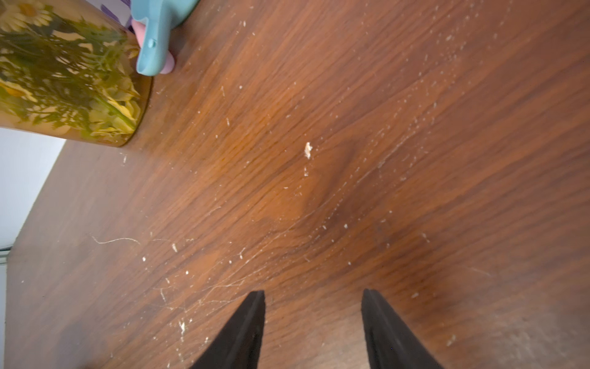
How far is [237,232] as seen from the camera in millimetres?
169

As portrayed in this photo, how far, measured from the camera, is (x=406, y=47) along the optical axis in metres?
0.121

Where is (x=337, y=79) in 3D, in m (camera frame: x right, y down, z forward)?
(0.024, -0.067, 0.141)

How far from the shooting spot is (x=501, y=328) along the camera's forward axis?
0.090 m

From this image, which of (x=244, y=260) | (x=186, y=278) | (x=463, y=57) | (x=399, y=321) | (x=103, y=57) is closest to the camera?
(x=399, y=321)

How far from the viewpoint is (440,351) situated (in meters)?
0.099

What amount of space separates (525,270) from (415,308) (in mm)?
48

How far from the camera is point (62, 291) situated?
0.341 m

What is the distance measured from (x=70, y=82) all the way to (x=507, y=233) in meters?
0.372

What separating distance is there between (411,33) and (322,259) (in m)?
0.137

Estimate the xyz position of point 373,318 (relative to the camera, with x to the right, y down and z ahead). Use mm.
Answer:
(28, 48, 80)

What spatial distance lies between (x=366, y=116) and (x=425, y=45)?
0.047 metres

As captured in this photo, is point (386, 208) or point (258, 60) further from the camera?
point (258, 60)

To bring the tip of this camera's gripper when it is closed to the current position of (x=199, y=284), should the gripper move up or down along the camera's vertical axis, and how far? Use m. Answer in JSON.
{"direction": "down", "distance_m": 0.031}

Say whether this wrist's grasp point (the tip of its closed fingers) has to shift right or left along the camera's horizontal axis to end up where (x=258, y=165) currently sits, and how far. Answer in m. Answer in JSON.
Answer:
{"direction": "left", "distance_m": 0.039}

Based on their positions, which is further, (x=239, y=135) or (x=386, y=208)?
(x=239, y=135)

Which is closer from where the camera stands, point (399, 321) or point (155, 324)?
point (399, 321)

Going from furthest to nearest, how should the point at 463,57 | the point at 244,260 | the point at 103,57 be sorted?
1. the point at 103,57
2. the point at 244,260
3. the point at 463,57

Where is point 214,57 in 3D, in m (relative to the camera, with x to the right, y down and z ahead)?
(-0.089, -0.121, 0.209)

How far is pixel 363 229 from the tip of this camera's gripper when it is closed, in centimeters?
5.0

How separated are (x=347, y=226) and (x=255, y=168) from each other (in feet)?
0.278

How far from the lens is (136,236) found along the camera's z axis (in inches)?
9.68

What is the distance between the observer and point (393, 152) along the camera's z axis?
11.9 centimetres

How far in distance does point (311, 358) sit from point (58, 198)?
22.08 inches

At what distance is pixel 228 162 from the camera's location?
0.183m

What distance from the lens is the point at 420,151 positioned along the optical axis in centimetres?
11.2

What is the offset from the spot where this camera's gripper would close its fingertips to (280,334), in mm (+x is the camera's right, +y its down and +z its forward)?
(-20, 44, 47)
